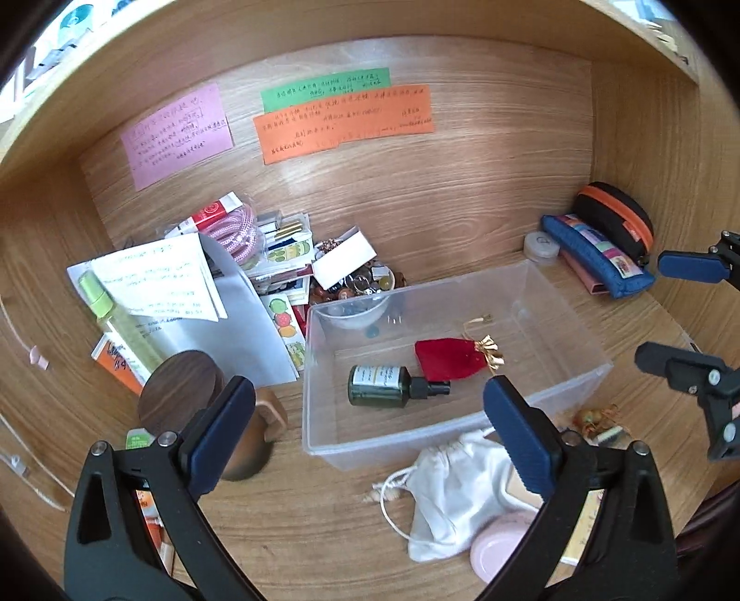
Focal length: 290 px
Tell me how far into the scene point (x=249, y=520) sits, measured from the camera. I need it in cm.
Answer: 18.9 cm
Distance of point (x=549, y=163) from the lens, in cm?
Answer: 35.1 cm
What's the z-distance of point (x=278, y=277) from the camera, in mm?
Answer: 263 mm
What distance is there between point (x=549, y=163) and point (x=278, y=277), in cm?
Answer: 43.2 cm
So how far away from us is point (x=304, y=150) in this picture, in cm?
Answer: 29.1 cm
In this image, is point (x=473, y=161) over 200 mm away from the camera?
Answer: yes
